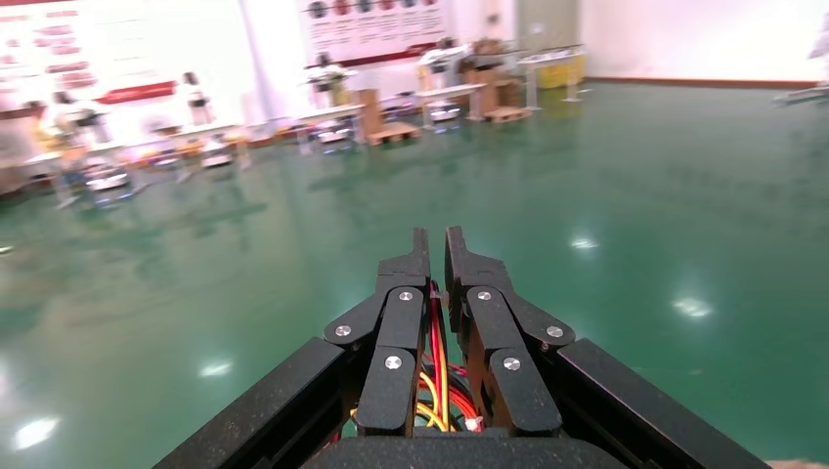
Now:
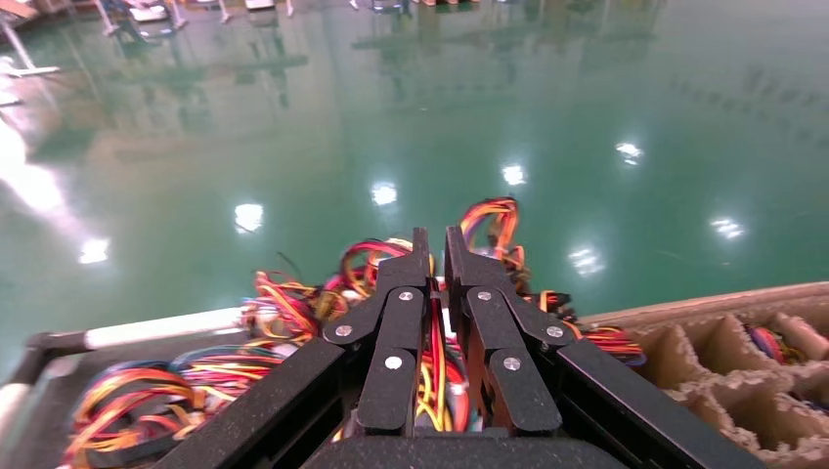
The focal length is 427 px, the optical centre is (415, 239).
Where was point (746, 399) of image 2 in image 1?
out of view
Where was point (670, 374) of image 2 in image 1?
out of view
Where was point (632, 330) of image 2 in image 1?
out of view
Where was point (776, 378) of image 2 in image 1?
out of view
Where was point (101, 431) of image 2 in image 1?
out of view
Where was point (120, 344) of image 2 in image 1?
out of view
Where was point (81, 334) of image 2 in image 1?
out of view
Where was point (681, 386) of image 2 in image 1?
out of view
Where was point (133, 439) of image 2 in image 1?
out of view
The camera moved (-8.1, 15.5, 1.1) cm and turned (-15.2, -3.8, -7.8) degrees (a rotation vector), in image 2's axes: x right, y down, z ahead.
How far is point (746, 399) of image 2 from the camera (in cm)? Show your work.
Match in image 1: out of view, so can't triangulate
Depth by eye ≈ 49.2 cm
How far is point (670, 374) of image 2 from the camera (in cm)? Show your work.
Match in image 1: out of view, so can't triangulate
Depth by eye ≈ 53.0 cm
